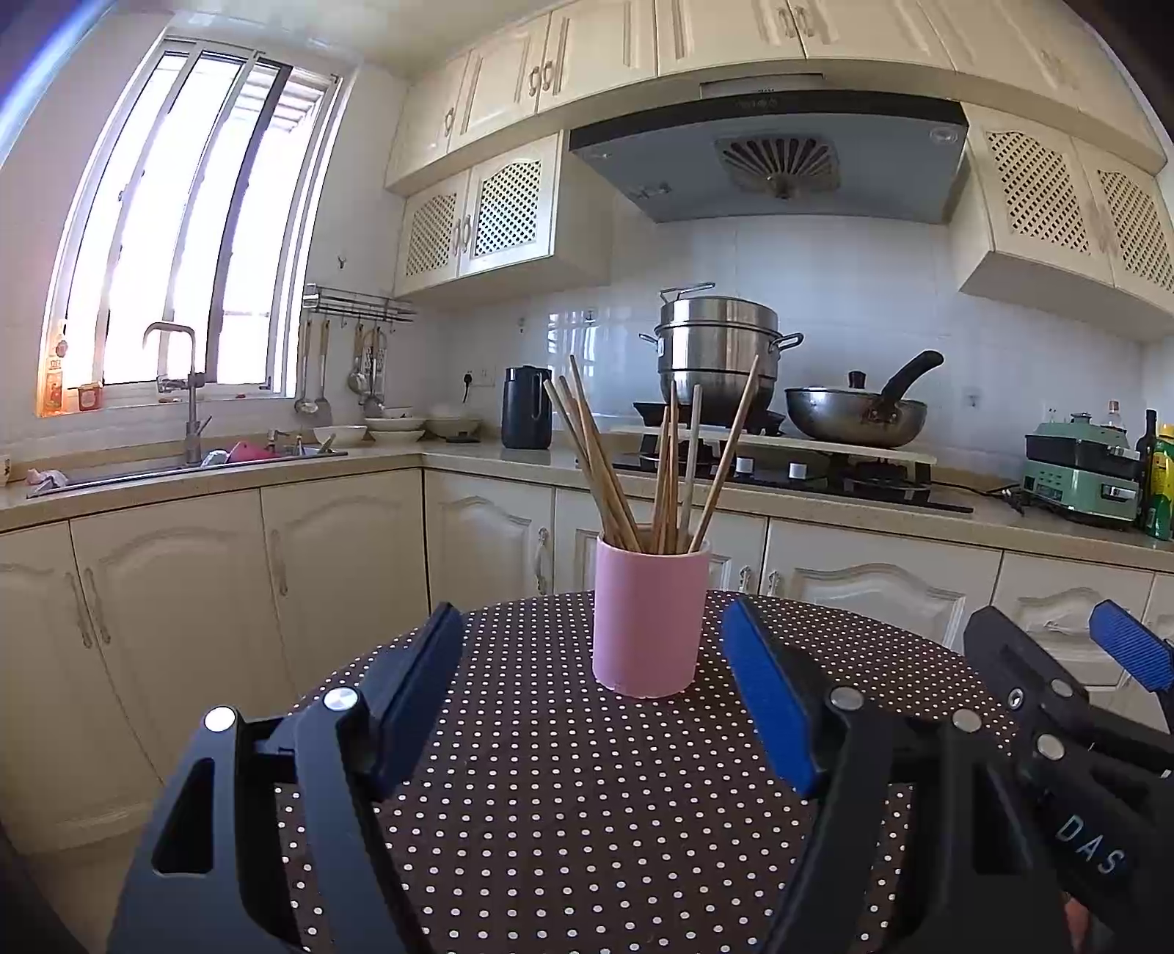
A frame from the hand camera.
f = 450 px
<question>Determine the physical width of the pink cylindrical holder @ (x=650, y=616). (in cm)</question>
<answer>Roughly 7.6 centimetres.</answer>
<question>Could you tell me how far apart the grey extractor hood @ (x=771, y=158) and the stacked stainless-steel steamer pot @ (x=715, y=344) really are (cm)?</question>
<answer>That's roughly 52.7 centimetres.</answer>
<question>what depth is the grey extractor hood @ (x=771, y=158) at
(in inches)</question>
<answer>That's 31.3 inches.</answer>
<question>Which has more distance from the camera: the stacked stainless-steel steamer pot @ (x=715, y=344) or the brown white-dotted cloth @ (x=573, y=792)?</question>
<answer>I'd go with the stacked stainless-steel steamer pot.</answer>
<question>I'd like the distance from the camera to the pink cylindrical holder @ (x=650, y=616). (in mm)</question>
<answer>Approximately 289 millimetres.</answer>
